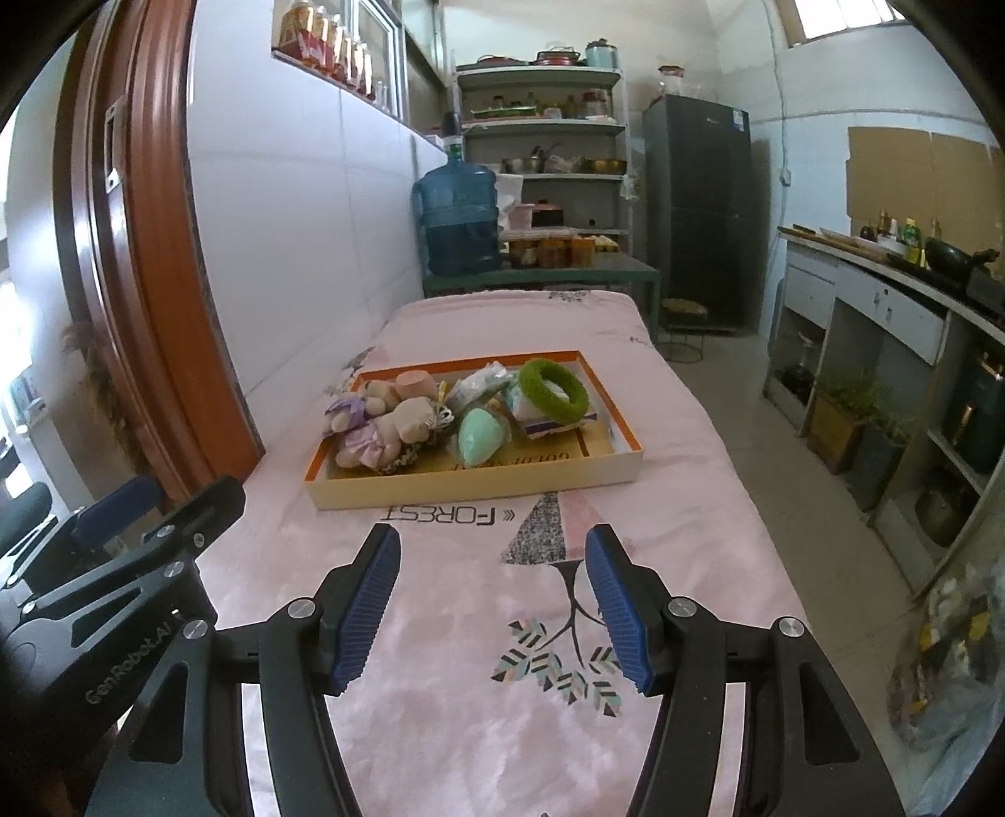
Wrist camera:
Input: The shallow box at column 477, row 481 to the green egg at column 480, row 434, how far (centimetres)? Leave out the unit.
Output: 5.0
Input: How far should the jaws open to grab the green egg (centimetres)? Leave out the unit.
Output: 4.9
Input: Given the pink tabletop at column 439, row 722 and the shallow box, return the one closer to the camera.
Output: pink tabletop
